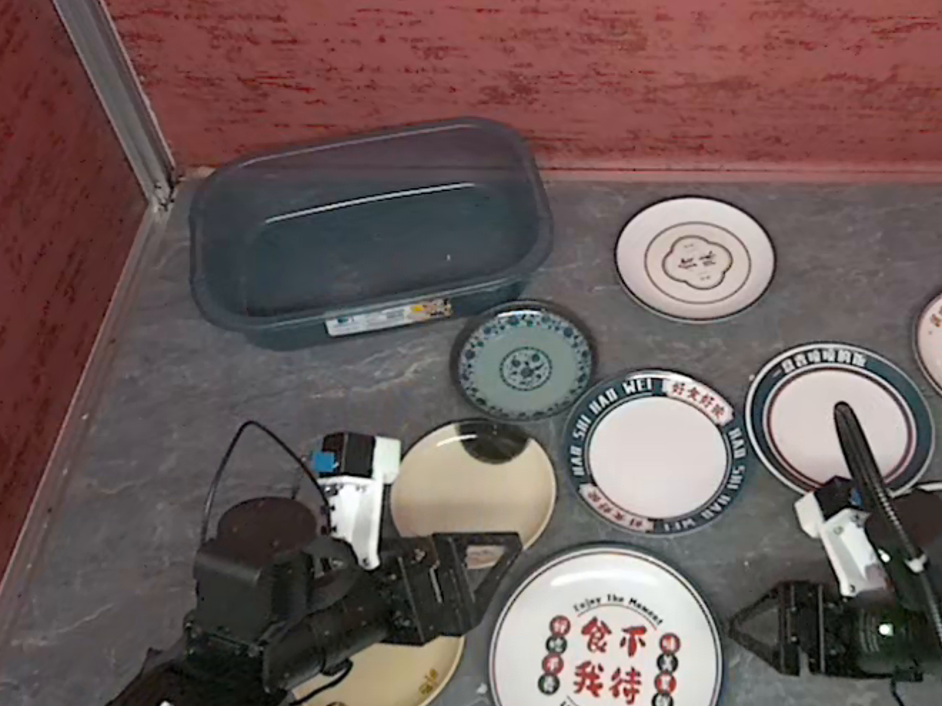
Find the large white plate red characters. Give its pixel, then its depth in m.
(604, 663), 0.869 m
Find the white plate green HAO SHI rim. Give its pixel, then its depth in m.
(648, 452), 1.004 m
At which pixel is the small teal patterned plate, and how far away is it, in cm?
(521, 360), 107.5 cm
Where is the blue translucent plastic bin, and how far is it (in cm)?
(290, 243), 118.4 cm
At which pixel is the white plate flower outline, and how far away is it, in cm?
(695, 258), 116.2 cm
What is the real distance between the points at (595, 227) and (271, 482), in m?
0.456
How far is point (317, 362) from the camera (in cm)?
107.3
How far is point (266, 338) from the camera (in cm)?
107.7
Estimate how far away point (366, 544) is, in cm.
70.0
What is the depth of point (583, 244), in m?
1.181
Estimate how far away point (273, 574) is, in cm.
59.9
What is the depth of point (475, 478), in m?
0.985
